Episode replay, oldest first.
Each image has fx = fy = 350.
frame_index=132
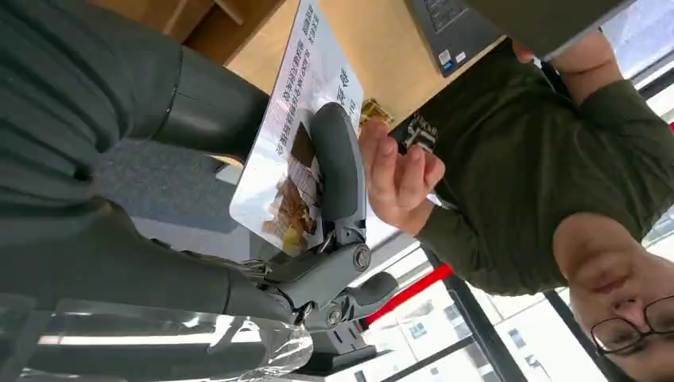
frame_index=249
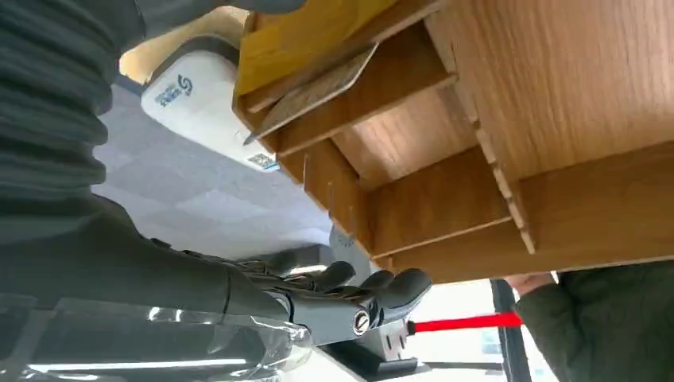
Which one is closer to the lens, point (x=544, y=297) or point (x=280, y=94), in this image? Point (x=280, y=94)
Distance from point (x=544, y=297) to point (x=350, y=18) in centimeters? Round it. Approximately 75 cm
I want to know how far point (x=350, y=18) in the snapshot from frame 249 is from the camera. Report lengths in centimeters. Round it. Approximately 14 cm
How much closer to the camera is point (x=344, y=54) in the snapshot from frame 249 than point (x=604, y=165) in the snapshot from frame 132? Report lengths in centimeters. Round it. 49 cm
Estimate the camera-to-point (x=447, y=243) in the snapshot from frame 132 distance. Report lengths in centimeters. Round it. Approximately 73 cm
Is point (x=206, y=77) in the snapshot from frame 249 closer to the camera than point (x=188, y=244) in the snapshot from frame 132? Yep
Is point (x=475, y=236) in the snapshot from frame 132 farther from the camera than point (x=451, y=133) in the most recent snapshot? Yep
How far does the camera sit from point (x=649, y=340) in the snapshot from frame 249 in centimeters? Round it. Approximately 61 cm
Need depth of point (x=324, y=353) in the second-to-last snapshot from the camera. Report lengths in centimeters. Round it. Approximately 109 cm
